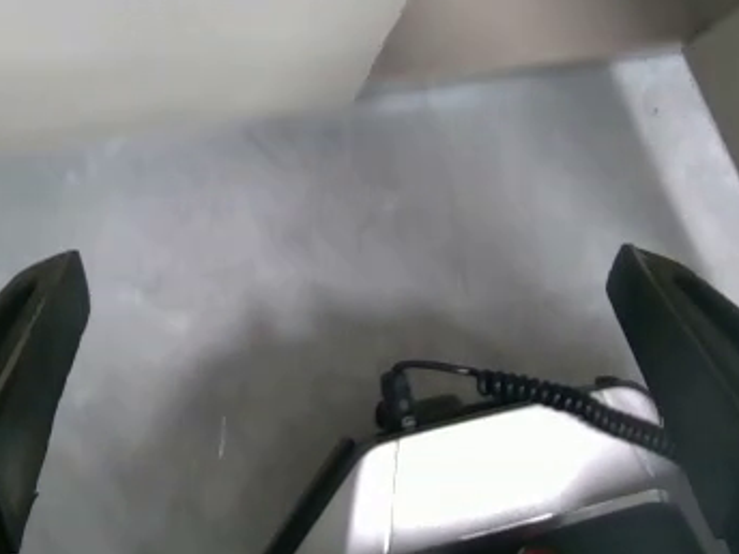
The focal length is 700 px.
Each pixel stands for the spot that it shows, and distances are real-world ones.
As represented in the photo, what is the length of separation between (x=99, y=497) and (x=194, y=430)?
0.118 metres

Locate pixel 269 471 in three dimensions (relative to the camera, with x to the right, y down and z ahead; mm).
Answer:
(-108, 209, 737)

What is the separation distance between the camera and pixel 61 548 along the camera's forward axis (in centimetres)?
67.7

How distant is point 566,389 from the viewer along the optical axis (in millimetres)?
552

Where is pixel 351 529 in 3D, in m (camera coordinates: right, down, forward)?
(-0.014, 0.193, 0.527)

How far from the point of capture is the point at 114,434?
701 mm

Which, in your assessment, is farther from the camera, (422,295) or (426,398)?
(422,295)

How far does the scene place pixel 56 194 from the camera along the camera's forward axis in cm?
71.1

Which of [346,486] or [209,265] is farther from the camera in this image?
[209,265]

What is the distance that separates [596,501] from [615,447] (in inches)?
1.79

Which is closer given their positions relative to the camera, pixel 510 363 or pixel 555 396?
pixel 555 396

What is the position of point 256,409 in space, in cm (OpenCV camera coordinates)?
(-12.2, 14.3, 74.3)

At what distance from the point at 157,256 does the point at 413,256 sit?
0.286m

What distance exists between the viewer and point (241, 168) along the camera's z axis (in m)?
0.769

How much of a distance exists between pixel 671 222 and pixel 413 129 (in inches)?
13.58

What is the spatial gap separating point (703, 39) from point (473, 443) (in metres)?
0.522

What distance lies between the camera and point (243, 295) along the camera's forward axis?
753 millimetres

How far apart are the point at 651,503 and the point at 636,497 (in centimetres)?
1.4

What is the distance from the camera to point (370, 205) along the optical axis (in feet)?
2.640

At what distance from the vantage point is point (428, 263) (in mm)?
814

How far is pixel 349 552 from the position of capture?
0.526 meters
